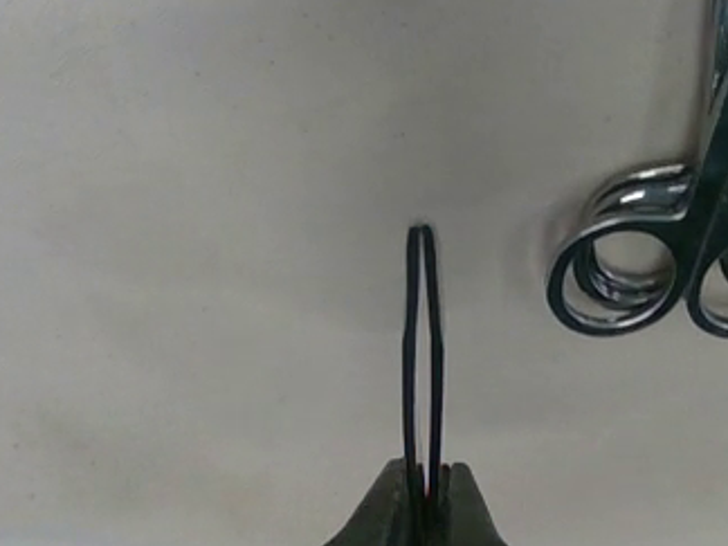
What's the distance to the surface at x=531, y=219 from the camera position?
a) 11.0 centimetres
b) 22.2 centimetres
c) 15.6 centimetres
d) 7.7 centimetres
c

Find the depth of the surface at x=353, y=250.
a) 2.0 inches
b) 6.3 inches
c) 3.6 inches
b

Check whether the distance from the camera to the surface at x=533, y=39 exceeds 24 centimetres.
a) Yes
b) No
b

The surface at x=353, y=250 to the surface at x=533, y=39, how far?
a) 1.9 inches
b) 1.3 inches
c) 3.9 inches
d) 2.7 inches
a

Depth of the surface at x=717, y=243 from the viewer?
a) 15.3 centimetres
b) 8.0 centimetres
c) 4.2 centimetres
a

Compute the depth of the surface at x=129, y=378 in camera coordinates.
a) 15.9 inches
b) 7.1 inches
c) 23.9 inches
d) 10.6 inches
b

